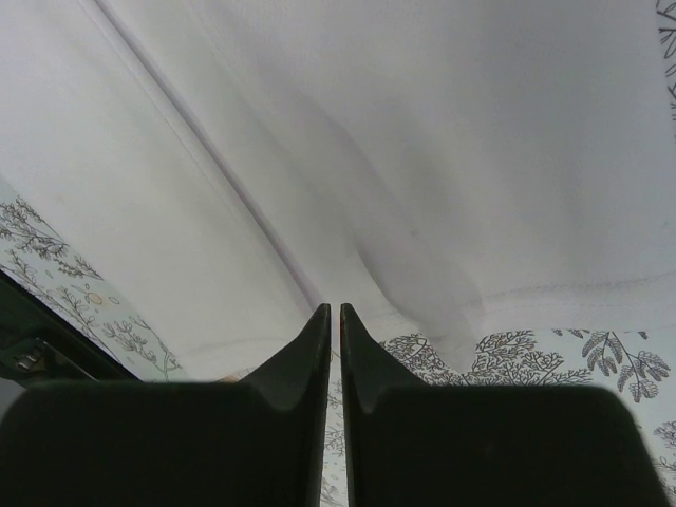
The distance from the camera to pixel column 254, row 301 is 20 centimeters.
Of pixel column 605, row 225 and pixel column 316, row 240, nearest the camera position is pixel column 605, row 225.
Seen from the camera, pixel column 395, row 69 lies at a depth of 12 centimeters.
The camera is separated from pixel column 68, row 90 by 15 centimeters.
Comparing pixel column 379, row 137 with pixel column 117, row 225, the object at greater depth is pixel column 117, row 225.
